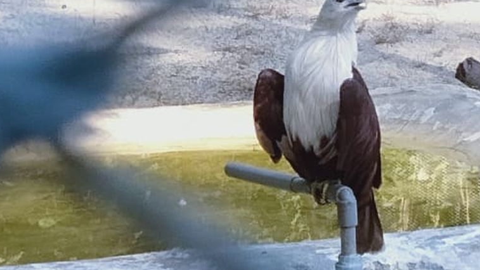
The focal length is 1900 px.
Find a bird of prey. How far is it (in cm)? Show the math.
Pixel: (326, 113)
Opposite edges: (324, 1), (358, 252)
Size in the image = √((358 − 324)² + (252 − 1)²) = 253 px
True size ≈ 40.3 cm
Distance from the camera = focal length × true size / size in the image = 1900 × 40.3 / 253 = 302.6 cm
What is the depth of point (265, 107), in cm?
312.6
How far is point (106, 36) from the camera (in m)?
1.647
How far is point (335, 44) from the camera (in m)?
3.050
